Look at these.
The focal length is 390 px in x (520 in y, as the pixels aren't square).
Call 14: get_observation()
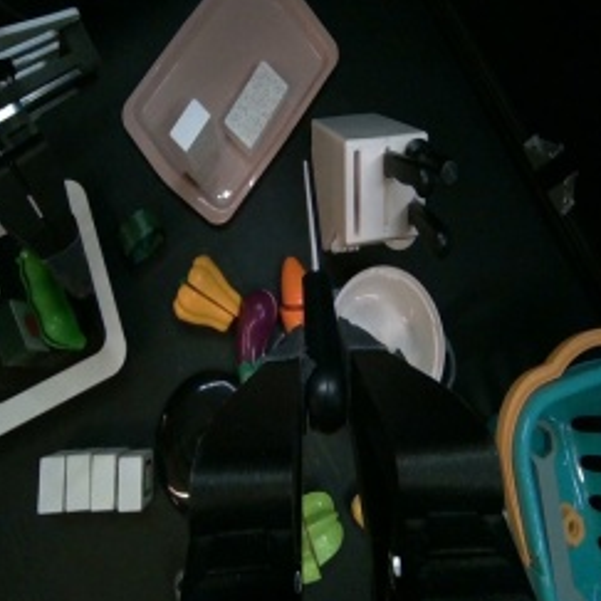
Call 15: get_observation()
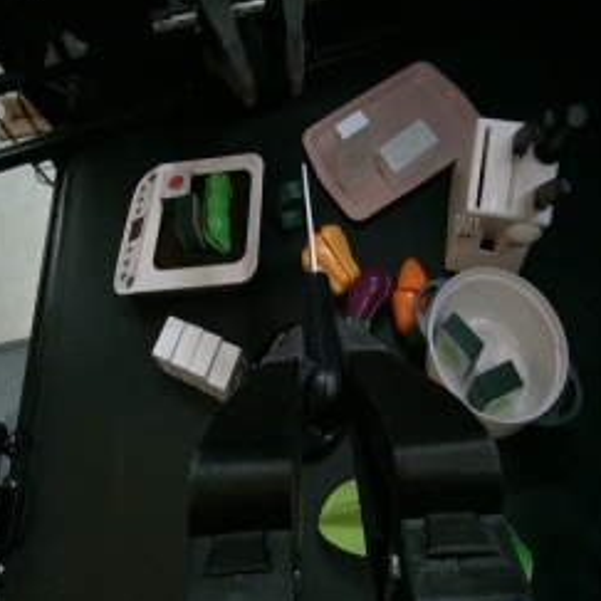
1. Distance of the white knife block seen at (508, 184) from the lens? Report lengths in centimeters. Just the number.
34.4
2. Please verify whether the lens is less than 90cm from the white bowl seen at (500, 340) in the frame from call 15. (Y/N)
Y
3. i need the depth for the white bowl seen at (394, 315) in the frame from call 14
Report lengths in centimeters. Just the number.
43.3
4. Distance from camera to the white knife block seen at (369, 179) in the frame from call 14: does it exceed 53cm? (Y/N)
N
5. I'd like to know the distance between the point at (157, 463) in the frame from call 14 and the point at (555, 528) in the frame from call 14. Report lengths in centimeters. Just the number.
42.8
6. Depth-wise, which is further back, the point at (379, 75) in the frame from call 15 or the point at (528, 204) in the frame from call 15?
point at (379, 75) in the frame from call 15
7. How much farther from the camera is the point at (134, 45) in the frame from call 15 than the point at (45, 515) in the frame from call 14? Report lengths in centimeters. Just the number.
29.4
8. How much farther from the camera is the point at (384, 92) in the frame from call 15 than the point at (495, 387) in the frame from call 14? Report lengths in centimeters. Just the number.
12.7
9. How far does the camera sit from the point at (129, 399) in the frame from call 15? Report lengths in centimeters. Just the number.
43.3
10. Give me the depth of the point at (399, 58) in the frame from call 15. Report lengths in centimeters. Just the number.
60.8
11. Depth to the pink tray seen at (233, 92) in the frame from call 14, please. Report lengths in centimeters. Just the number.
44.1
